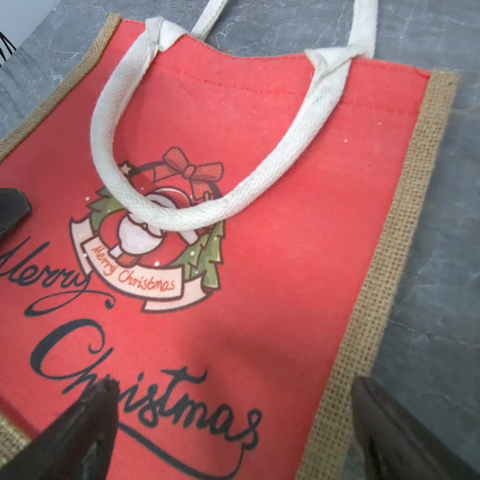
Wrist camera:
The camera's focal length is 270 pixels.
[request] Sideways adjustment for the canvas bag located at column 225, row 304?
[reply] 0.007 metres to the left
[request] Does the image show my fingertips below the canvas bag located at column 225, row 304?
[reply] yes
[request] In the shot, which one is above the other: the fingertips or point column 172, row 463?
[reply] the fingertips
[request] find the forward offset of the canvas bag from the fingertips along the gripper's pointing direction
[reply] 0.052 metres
